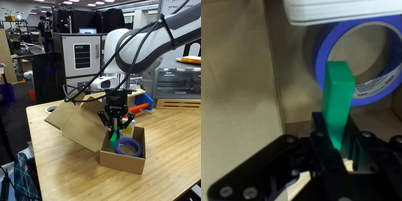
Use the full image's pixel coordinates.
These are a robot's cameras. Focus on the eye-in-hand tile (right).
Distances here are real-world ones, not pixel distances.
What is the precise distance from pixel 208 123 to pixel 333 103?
0.293ft

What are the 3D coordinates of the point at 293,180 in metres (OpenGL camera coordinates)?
(-0.005, -0.047, -0.121)

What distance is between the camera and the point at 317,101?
0.26 meters

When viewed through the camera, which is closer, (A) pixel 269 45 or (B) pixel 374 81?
(A) pixel 269 45

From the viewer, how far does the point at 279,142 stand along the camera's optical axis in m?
0.12

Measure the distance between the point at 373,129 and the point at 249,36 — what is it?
0.19m

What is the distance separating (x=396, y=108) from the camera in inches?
10.39

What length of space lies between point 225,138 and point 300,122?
12.7 centimetres

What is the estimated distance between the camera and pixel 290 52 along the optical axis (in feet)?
0.71

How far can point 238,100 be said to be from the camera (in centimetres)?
14.8

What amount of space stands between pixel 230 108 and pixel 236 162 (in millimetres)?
56

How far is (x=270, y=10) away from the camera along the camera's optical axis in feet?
0.62

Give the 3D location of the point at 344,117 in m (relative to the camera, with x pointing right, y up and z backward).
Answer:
(0.030, -0.011, -0.142)

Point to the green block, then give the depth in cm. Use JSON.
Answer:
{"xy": [338, 92], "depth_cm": 13.1}

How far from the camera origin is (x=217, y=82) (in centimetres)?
13.4

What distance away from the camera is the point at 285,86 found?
238mm

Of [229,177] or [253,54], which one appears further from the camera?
[253,54]

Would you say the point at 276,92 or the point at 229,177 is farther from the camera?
the point at 276,92
